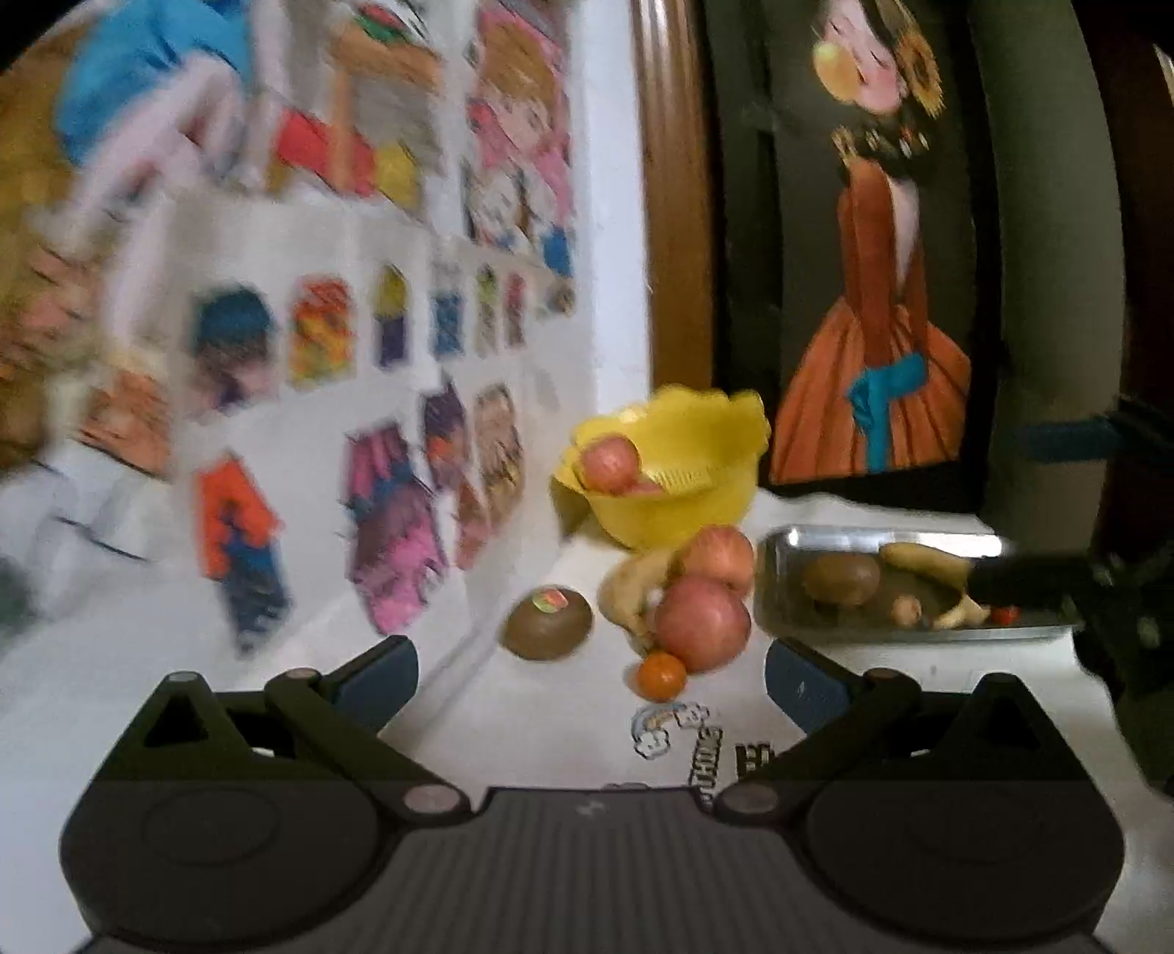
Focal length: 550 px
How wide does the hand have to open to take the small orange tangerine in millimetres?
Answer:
33
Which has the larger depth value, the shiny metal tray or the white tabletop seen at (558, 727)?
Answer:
shiny metal tray
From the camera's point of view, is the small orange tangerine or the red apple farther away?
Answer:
red apple
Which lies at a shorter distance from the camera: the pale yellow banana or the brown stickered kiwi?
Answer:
brown stickered kiwi
